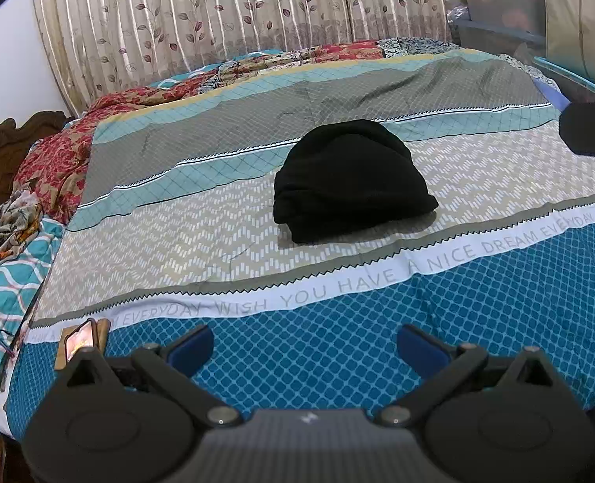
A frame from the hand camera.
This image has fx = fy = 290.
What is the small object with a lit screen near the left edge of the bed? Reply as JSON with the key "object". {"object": "phone"}
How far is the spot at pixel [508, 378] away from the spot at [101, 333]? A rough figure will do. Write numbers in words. forty-three centimetres
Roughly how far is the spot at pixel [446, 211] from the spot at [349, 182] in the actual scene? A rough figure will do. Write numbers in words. fourteen centimetres
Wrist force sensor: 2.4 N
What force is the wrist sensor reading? 2.4 N
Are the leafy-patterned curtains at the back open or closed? Closed
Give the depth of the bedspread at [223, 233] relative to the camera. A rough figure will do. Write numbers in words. forty-two centimetres
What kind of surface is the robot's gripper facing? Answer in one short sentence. It is facing a bed covered with a patterned bedspread.
